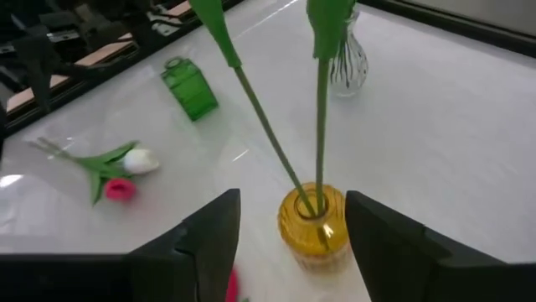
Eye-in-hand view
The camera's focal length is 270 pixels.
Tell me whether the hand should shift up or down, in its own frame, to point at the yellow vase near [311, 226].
down
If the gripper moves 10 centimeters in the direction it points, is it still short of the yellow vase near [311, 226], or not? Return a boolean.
false
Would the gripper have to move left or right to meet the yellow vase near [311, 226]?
right
